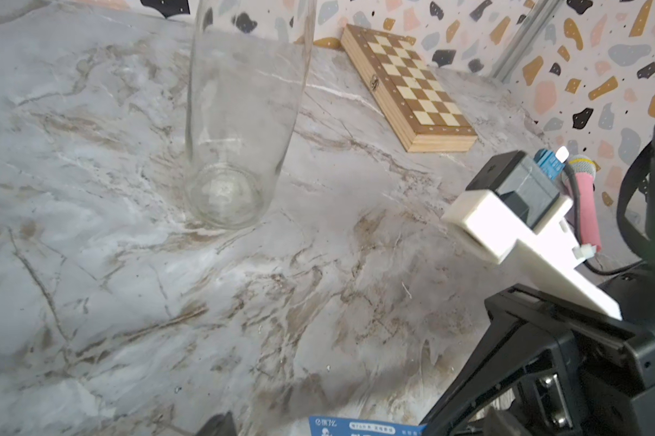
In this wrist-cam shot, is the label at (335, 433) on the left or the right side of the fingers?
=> left
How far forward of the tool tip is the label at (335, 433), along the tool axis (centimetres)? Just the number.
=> 7.2
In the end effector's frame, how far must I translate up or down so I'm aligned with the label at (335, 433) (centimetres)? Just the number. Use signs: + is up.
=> -10.4
